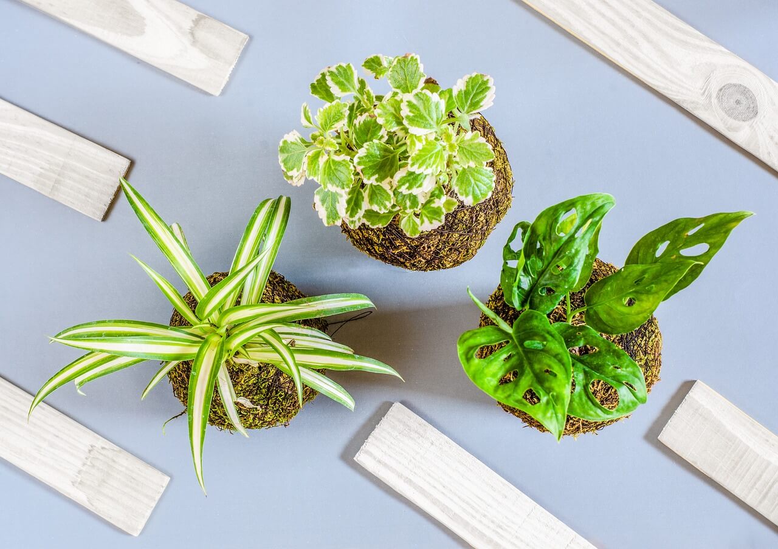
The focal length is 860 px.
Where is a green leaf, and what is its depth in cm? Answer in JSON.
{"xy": [202, 396], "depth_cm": 53.2}
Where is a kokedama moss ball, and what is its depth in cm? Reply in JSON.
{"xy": [603, 391], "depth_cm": 56.3}
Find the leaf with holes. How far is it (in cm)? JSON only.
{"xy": [527, 367], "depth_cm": 49.6}
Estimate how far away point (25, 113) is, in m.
0.704
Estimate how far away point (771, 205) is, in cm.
70.2
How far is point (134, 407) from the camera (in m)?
0.700
